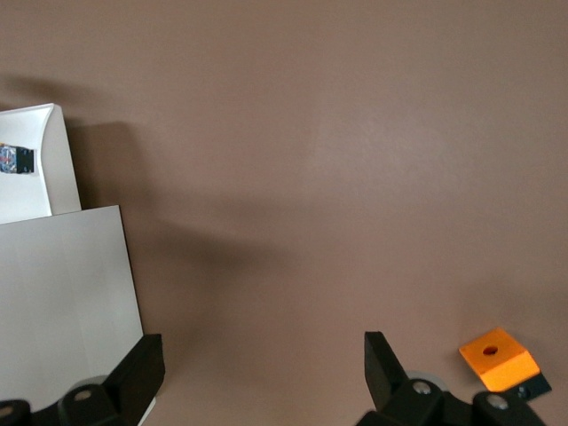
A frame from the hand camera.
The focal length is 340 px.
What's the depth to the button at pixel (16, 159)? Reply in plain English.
455 mm, roughly.
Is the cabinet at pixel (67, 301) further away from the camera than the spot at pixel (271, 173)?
nope
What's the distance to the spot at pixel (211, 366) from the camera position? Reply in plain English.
Looks like 584 mm.
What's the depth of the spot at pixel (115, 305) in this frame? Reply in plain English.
The depth is 517 mm.
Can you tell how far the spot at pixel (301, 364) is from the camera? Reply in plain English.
About 568 mm.
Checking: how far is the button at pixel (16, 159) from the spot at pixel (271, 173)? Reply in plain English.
That's roughly 347 mm.
